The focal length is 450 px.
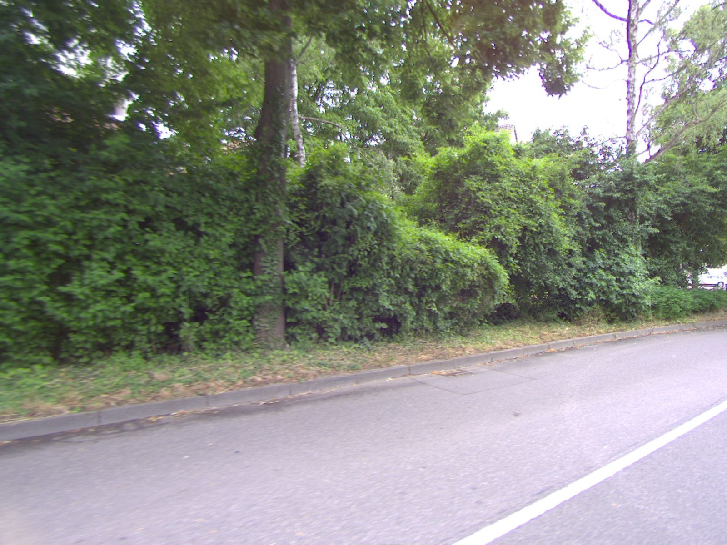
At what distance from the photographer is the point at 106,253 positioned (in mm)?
5570

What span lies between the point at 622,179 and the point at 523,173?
3696 mm

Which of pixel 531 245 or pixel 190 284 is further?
pixel 531 245

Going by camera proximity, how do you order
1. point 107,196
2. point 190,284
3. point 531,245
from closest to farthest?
point 107,196 → point 190,284 → point 531,245

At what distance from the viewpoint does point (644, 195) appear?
13.5 meters

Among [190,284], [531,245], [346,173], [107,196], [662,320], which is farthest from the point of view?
[662,320]

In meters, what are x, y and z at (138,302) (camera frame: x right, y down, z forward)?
(-2.85, 0.37, 5.93)

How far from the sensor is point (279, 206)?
655cm

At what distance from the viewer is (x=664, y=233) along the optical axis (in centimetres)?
1438

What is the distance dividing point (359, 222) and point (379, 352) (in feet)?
6.83

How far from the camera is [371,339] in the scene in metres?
7.95

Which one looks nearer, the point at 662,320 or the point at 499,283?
the point at 499,283

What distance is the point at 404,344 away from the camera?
309 inches

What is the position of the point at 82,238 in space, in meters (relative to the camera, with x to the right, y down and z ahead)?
(-3.32, -0.39, 5.57)

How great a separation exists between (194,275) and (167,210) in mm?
888

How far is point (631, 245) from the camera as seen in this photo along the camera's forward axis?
12912 millimetres

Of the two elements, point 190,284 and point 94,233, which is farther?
point 190,284

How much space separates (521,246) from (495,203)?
4.27 feet

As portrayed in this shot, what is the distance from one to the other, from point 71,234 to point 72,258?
16.5 inches

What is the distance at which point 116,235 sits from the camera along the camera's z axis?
5.66m

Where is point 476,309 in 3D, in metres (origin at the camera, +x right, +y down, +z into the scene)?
(2.44, 0.77, 9.49)

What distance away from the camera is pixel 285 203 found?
754 cm

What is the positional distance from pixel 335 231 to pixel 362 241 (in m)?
0.72
